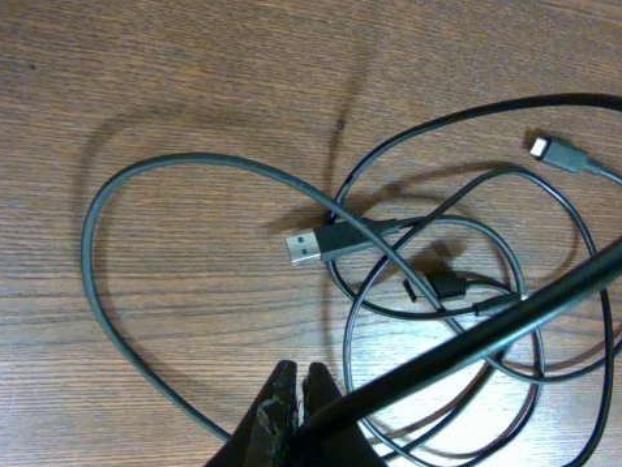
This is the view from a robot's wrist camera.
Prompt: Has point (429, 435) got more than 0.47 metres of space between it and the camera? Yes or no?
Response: No

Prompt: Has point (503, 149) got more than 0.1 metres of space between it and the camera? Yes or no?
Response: Yes

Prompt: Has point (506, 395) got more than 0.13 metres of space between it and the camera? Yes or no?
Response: Yes

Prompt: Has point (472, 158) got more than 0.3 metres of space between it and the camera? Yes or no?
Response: No

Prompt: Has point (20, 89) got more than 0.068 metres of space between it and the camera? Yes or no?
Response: Yes

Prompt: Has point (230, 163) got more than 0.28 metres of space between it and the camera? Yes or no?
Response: No

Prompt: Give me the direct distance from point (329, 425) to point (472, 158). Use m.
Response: ~0.170 metres

